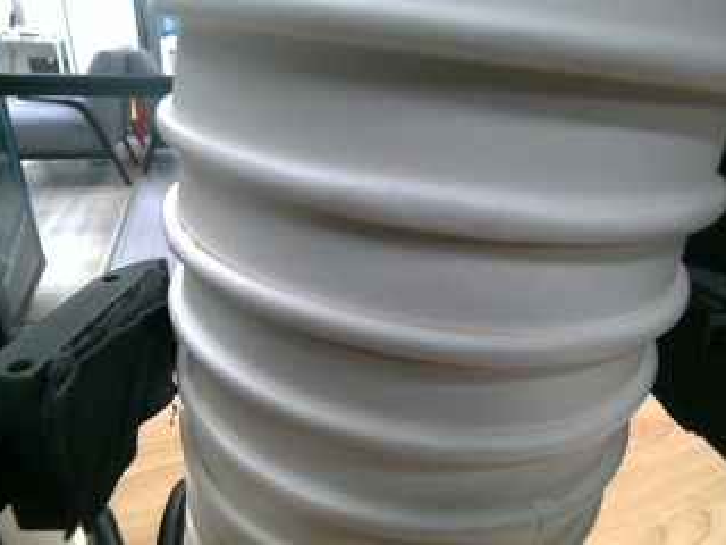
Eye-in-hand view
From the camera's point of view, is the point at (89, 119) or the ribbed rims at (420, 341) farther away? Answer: point at (89, 119)
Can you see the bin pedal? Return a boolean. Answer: False
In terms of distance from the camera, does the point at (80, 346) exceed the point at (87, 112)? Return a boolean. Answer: False
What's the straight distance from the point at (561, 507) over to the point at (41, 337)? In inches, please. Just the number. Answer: 2.9
